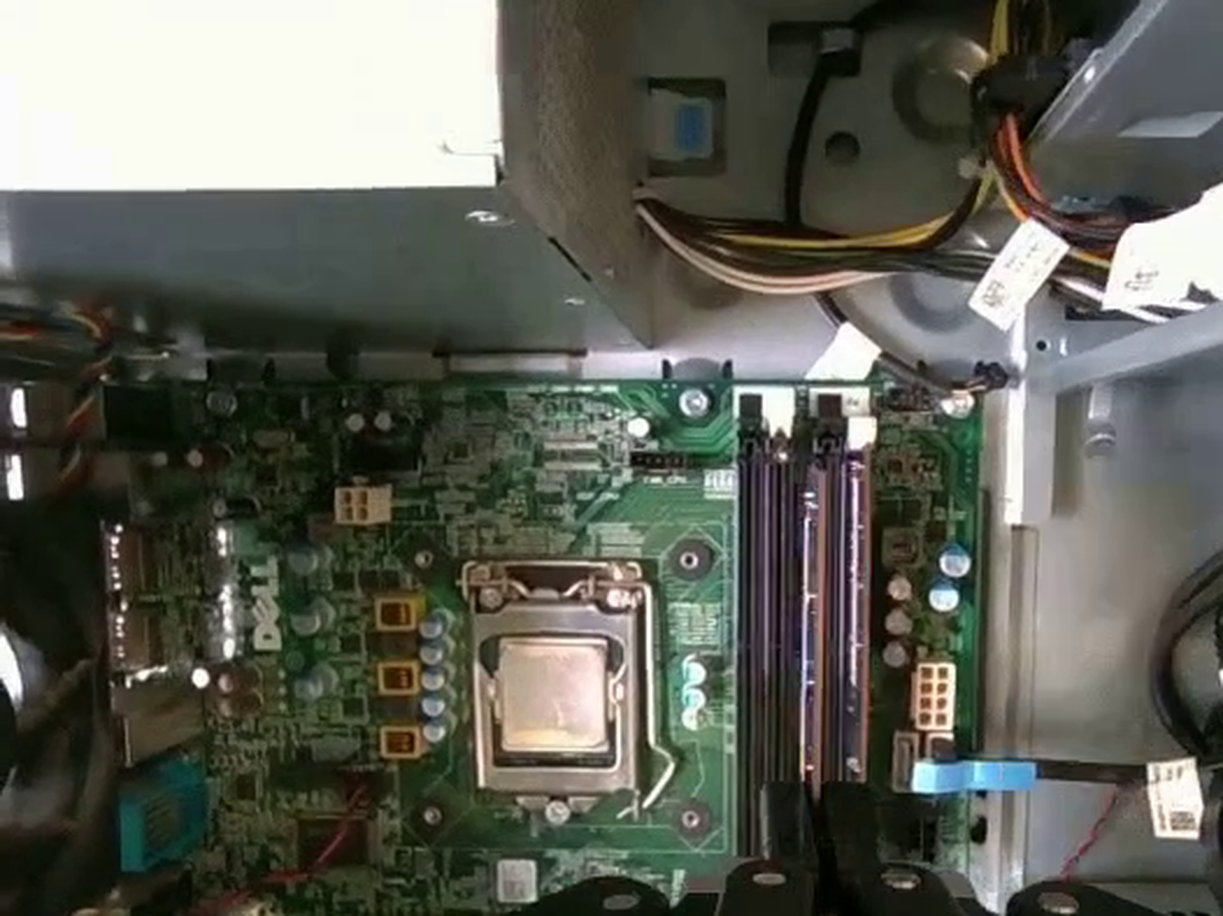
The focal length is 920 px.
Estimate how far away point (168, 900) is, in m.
0.261
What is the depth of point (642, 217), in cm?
23.8
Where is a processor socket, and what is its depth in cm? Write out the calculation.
Location: (566, 628)
Endpoints: (557, 560), (565, 795)
Span in the image = √((565 - 557)² + (795 - 560)²) = 235 px
Real span ≈ 6.7 cm
Depth = focal length · real span / span in the image = 920 · 6.7 / 235 = 26.2 cm
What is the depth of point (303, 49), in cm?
10.9
